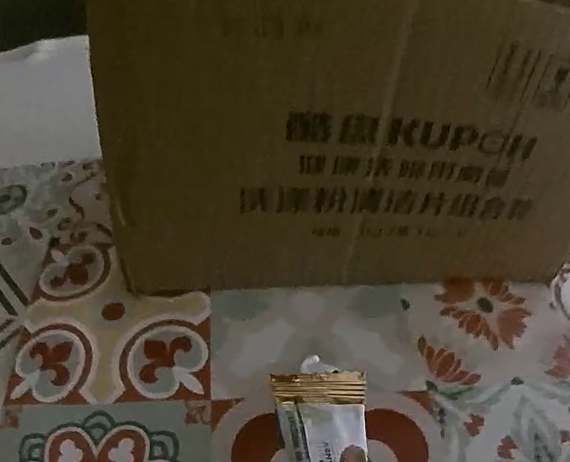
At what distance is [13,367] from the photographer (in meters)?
0.20

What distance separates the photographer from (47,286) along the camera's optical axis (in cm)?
23.5

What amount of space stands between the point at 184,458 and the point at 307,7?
161 millimetres

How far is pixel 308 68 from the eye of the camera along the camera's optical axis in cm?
16.6

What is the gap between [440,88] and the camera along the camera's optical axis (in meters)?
0.17

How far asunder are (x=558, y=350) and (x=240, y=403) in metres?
0.16

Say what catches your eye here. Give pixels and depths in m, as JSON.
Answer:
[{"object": "white snack bar", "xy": [327, 458], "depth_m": 0.115}]

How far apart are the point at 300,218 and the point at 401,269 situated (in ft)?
0.21

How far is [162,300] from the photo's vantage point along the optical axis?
23.1 centimetres

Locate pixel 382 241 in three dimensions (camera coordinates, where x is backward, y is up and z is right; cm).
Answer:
(-22.6, -0.4, 4.3)

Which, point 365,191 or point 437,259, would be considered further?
point 437,259

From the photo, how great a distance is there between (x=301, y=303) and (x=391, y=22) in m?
0.13

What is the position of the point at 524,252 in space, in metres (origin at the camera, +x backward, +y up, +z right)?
(-0.241, -0.006, 0.122)

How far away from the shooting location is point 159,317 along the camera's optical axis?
223mm

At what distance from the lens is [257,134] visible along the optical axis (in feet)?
0.59

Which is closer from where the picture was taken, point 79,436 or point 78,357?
point 79,436

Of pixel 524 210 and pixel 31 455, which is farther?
pixel 524 210

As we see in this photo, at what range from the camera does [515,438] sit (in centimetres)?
18.4
